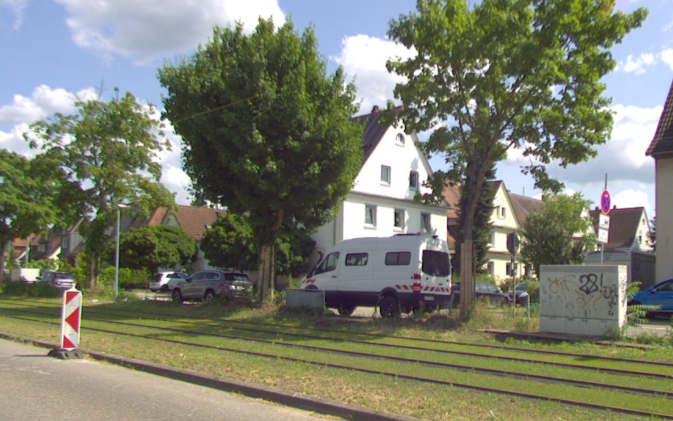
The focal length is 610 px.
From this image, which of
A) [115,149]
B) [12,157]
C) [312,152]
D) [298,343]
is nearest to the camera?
[298,343]

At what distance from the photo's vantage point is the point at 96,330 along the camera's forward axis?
16723 millimetres

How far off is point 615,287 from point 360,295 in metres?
8.91

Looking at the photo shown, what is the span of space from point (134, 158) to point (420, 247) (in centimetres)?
2350

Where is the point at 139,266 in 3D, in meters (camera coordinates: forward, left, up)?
(51.43, 15.83, -4.47)

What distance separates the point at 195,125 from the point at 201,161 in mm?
1435

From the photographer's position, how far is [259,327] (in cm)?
1831

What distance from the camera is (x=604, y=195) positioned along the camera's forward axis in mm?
14491

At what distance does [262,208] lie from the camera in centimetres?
2339

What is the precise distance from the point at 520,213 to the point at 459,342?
55.2 m

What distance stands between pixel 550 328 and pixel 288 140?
452 inches

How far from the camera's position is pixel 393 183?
41.2 metres

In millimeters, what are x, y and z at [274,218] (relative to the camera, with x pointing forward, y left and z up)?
(23983, 2341, -302)

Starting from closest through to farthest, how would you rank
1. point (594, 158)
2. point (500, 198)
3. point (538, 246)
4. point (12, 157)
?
point (594, 158) → point (12, 157) → point (538, 246) → point (500, 198)

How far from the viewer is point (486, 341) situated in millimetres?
13860

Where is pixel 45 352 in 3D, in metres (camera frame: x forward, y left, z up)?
(12.07, 5.45, -2.63)

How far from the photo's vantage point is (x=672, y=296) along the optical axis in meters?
20.7

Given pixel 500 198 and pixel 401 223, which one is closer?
pixel 401 223

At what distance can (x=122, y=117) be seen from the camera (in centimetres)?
3707

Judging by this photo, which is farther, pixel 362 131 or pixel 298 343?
pixel 362 131

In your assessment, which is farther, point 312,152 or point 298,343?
point 312,152

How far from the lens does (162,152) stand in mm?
41469

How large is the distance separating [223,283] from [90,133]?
15142mm
